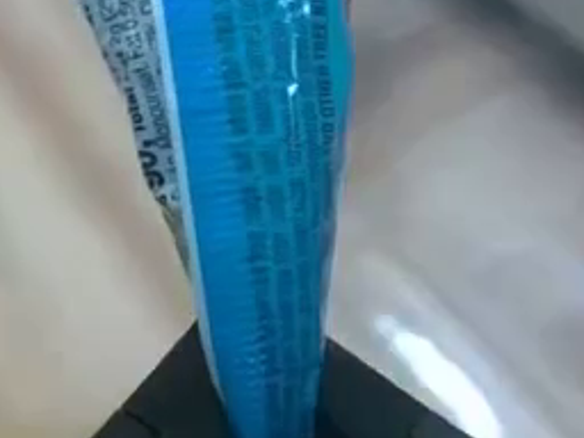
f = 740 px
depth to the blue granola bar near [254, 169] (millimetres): 72
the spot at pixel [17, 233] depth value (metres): 0.381
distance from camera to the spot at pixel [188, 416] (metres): 0.073
